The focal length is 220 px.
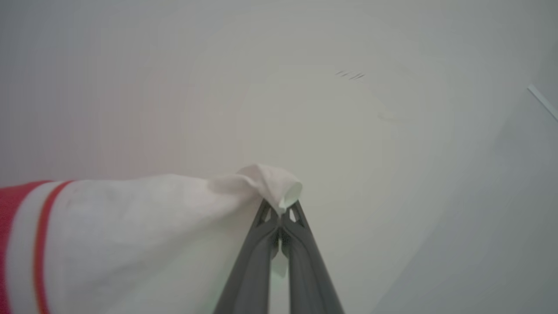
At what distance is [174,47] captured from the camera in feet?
0.86

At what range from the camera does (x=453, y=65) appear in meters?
0.28

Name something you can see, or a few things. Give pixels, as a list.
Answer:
- garment (131, 226)

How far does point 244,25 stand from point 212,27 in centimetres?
3.9

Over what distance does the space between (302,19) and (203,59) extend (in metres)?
0.14

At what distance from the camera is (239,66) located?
27.0 cm

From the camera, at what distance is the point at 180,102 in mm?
266

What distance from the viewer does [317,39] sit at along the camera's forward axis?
275 mm

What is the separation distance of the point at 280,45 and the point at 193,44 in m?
0.11

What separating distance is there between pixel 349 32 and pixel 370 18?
0.107 ft

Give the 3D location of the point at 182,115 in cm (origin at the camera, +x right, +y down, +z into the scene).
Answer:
(-11.8, -5.1, 26.6)

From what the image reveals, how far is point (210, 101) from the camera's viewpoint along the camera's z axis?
269mm

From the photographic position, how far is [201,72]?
0.27 meters

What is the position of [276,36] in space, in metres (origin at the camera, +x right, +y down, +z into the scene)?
(-0.003, -0.152, 0.273)

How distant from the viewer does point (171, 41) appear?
0.864 feet
